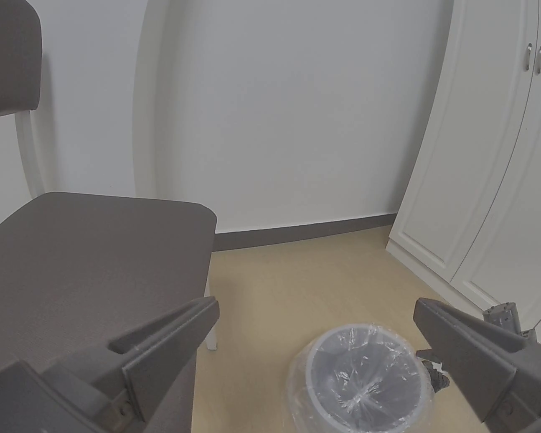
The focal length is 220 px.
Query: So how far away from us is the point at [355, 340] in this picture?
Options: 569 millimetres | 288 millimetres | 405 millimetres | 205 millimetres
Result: 405 millimetres
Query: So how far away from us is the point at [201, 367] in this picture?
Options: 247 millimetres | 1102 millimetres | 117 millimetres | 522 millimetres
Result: 522 millimetres
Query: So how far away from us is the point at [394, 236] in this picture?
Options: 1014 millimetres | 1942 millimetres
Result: 1014 millimetres
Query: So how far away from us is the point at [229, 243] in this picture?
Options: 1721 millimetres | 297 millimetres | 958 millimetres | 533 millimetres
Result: 958 millimetres
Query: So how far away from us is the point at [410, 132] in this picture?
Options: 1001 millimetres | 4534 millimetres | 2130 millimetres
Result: 1001 millimetres
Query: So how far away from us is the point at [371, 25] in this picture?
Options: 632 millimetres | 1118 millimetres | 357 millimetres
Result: 632 millimetres
